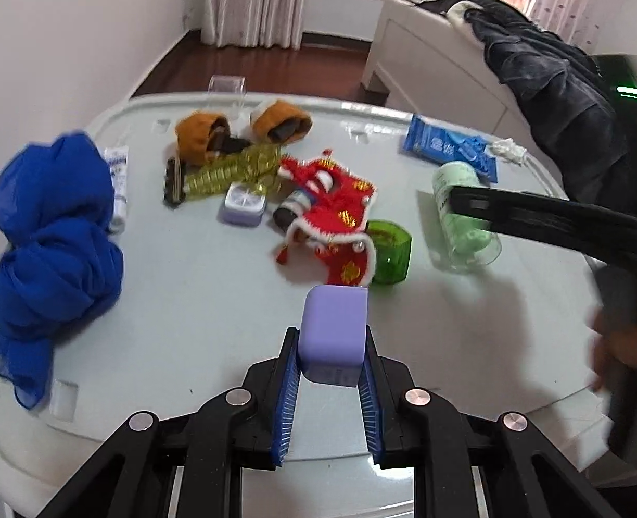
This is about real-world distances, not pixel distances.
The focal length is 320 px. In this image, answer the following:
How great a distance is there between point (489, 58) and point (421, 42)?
0.43 m

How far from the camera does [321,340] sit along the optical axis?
103mm

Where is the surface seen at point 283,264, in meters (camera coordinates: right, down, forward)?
(-0.025, 0.004, 0.227)

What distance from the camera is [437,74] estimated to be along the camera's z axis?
78.8 cm

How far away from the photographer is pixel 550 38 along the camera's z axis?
0.49 meters

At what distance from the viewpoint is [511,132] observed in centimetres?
54.8

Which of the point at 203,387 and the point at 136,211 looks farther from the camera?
the point at 136,211

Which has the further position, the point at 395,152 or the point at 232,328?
the point at 395,152

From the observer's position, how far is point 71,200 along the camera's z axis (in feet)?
0.47

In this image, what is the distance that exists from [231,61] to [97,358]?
1669 millimetres

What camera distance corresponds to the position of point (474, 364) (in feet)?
0.65

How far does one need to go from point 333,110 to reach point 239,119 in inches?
4.66

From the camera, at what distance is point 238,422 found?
0.237ft

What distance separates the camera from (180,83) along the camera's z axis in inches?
46.60

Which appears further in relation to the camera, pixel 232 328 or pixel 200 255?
pixel 200 255

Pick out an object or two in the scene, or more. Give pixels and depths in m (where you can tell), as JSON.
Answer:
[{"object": "pale table", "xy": [203, 318], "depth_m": 0.190}, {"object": "lilac case", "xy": [244, 204], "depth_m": 0.235}, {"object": "lilac box", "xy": [334, 333], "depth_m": 0.105}, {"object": "green cup", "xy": [390, 253], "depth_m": 0.219}, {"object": "blue cloth", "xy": [51, 246]}]

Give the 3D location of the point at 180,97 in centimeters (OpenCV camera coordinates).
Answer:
(-17.5, -20.1, 33.9)

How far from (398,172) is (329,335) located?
0.26 m
